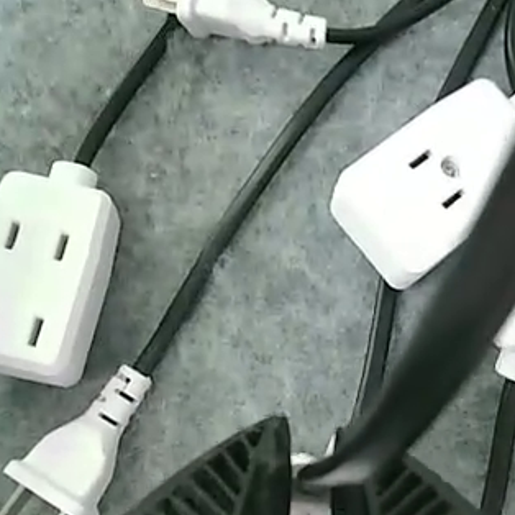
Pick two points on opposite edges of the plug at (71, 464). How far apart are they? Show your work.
Actual size ≈ 2.0 cm
Edge pixels: (46, 435), (99, 498)
Size in the image = √((99 − 46)² + (498 − 435)²) = 82 px
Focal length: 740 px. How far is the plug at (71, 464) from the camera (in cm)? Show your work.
Depth = focal length × actual size ÷ size in the image = 740 × 2.0 ÷ 82 = 18.0 cm
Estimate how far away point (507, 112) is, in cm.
17.8
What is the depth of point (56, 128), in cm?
21.1
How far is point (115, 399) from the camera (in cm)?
18.9
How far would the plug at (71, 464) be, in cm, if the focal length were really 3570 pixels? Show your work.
Depth = focal length × actual size ÷ size in the image = 3570 × 2.0 ÷ 82 = 87.1 cm
